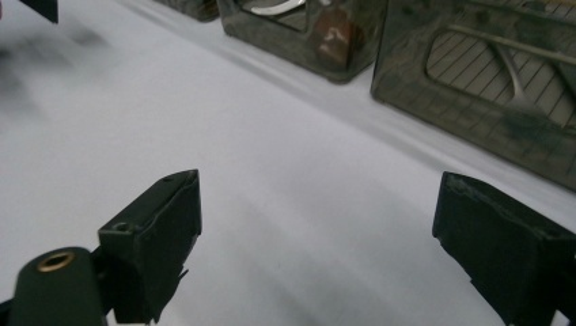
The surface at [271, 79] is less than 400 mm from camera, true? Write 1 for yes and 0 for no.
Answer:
1
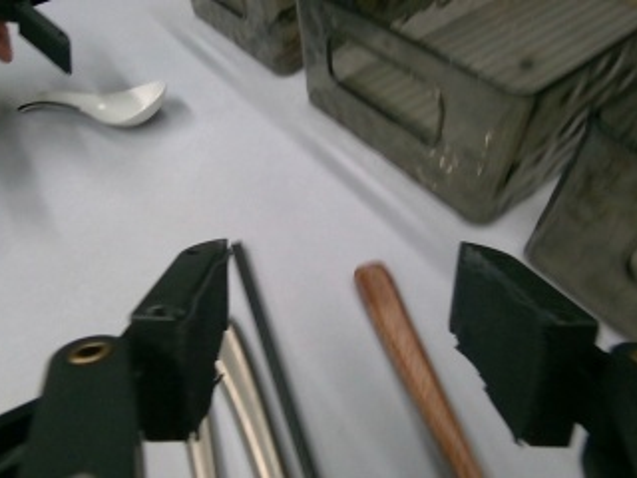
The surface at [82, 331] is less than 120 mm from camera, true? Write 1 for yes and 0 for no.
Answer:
0
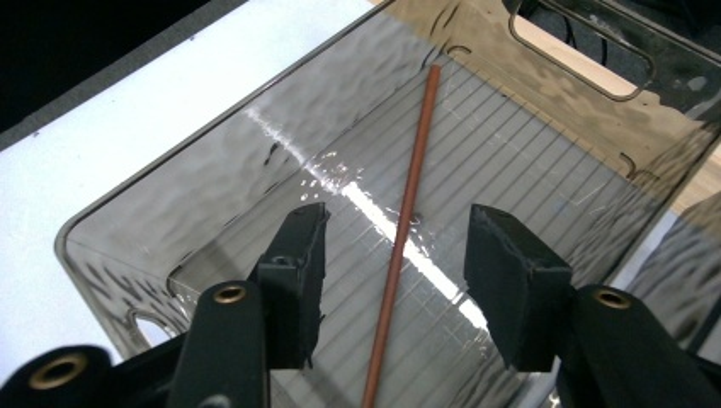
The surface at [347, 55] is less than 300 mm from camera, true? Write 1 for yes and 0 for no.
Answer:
1
